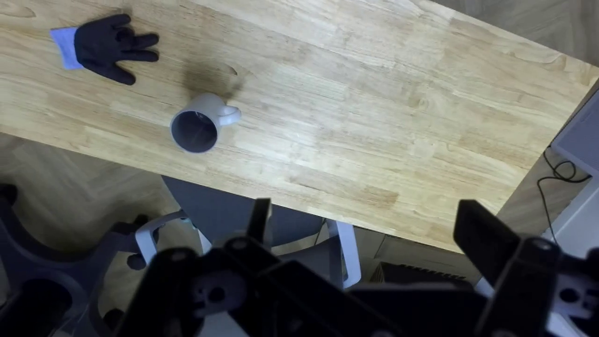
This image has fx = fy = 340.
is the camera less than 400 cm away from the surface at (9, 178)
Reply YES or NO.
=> YES
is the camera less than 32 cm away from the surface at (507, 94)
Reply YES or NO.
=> NO
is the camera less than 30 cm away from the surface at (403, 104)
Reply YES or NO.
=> NO
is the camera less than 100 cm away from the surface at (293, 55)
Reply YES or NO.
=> YES
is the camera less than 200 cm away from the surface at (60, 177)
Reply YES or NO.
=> YES
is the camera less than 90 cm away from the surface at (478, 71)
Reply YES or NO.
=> YES
